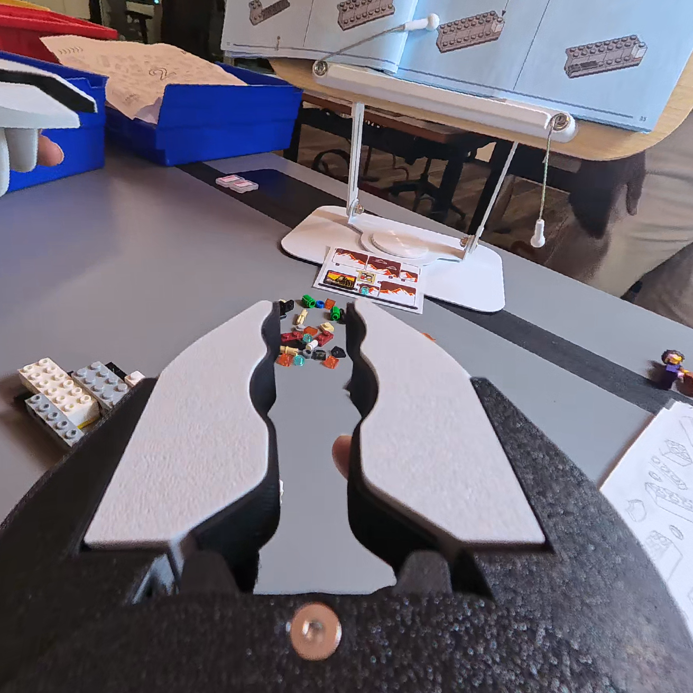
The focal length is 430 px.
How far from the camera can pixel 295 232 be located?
45.0cm

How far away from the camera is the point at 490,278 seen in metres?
0.451

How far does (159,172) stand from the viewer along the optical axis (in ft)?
1.758

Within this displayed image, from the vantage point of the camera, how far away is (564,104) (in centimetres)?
31.1

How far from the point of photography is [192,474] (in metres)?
0.072

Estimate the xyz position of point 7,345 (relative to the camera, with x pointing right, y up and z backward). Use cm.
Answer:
(-20.9, 0.1, -24.7)

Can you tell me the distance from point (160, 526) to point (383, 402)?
1.84 inches

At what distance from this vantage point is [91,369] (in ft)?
0.742

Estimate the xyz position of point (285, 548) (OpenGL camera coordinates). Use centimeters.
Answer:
(-2.8, -8.9, -19.0)

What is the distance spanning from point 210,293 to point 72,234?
0.502 feet

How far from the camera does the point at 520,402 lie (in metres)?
0.306

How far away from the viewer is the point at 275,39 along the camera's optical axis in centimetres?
35.7

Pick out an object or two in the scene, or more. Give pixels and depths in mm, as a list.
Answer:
- white stand (474,282): 437 mm
- minifigure (672,366): 355 mm
- part-built model (71,396): 212 mm
- sticker sheet (373,278): 402 mm

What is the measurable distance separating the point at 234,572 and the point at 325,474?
0.065 m

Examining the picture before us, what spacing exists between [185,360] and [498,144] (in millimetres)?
1822
